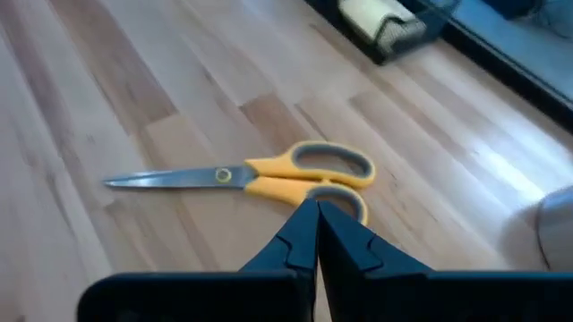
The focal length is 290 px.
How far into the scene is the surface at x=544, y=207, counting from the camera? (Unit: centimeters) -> 24.0 centimeters
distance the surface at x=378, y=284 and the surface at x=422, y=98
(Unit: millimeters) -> 281 millimeters
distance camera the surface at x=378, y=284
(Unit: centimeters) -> 5.1 centimeters
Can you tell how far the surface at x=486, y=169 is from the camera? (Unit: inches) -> 10.1 inches
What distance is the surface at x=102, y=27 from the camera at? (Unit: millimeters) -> 282 millimeters
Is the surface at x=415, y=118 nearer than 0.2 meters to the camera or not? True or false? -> False
